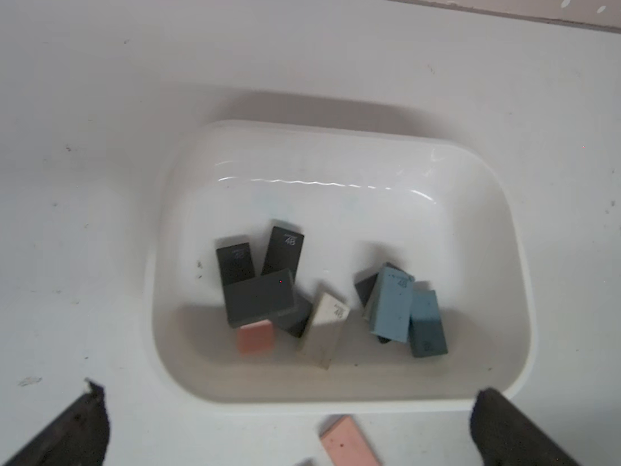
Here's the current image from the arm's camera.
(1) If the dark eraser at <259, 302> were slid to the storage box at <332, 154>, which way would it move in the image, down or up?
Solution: up
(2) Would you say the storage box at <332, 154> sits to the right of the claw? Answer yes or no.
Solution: Yes
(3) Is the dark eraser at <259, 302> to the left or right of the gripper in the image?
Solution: left
